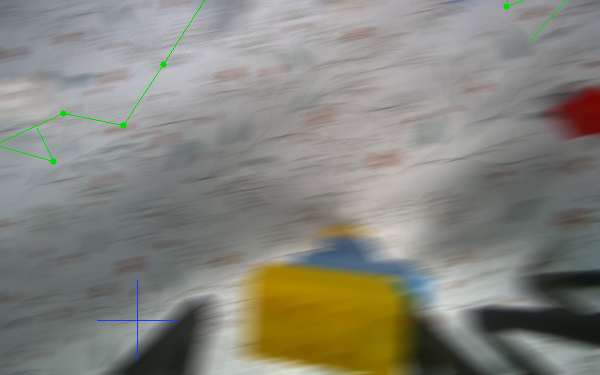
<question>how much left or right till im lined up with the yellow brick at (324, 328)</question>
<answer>With respect to the gripper tips, the lateral displacement of the yellow brick at (324, 328) is 0.4 inches to the right.</answer>
